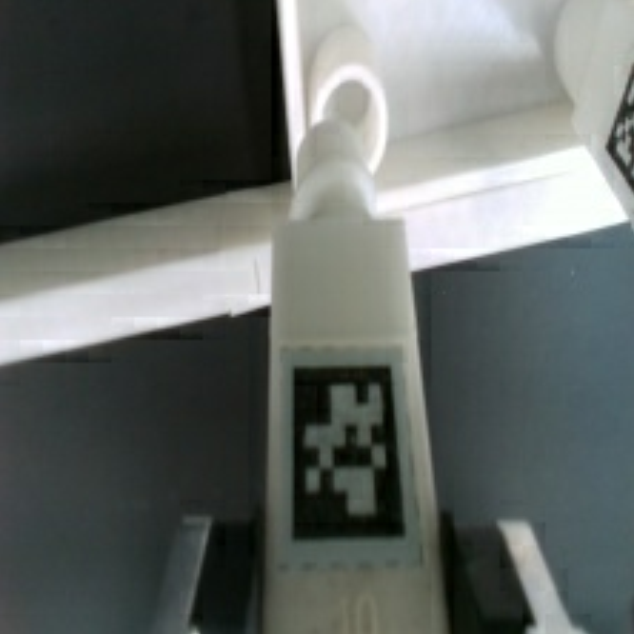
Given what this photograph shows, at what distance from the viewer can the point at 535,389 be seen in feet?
0.98

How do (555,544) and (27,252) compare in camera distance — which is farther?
(555,544)

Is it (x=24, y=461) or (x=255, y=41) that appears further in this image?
(x=24, y=461)

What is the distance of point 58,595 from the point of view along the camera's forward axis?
353 millimetres

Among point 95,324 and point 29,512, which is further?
point 29,512

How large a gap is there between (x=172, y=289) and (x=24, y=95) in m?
0.08

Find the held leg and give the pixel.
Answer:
[349, 426]

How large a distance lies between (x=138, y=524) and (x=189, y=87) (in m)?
0.20

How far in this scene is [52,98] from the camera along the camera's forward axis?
0.21m

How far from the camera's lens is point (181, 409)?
0.29m

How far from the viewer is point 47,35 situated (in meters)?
0.20

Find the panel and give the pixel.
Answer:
[484,84]

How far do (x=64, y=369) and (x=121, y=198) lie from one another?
0.08 meters

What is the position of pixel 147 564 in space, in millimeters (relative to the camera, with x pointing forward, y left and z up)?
(344, 128, -105)

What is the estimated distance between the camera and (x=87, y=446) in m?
0.30

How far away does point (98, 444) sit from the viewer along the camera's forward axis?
296 mm

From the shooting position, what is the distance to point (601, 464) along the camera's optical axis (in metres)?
0.33

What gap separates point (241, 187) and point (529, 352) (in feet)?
0.62

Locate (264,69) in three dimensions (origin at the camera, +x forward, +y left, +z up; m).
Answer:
(0.212, 0.025, 0.065)
